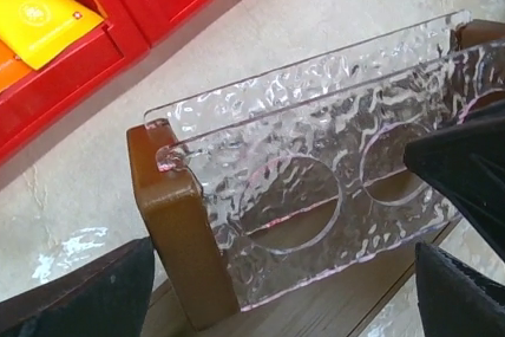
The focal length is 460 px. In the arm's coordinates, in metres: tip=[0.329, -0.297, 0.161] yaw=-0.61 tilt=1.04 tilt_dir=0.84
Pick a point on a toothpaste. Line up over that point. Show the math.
Toothpaste: pixel (37, 19)
Where the gripper would land: (271, 254)
Error right in the image ≈ -0.114 m
Error up in the image ≈ 0.120 m
Image right, in the arm's axes = (cos(yaw), sin(yaw)) = (cos(-0.61), sin(-0.61)) = (0.820, -0.573)
Image up, in the arm's axes = (-sin(yaw), cos(yaw)) = (0.573, 0.820)
Move = error right * image right + error up * image up = -0.114 * (0.820, -0.573) + 0.120 * (0.573, 0.820) = (-0.025, 0.164) m
New position = tip + move = (0.329, -0.297) + (-0.025, 0.164) = (0.304, -0.133) m
Length of the move = sqrt((-0.025)^2 + 0.164^2) = 0.166 m
Lined up already (within 0.02 m)? 0.166 >= 0.02, so no
